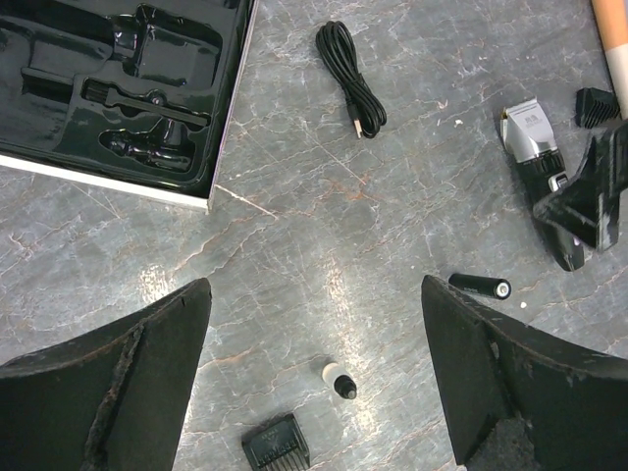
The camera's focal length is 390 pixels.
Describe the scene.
A grey, marble-patterned surface holds a hair clipper, a coiled black cable and several small accessories, with a black molded tray at the top left. A dark hand-like shape reaches in from the right over the clipper. Two dark gripper fingers show at the bottom.

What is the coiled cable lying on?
The grey marble-patterned surface

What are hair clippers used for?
Cutting and trimming hair

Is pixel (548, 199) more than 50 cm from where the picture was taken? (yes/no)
No.

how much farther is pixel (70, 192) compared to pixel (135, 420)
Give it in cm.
Roughly 21.2 cm.

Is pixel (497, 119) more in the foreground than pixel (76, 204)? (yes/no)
No.

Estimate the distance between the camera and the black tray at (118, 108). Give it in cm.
Roughly 26.2 cm.

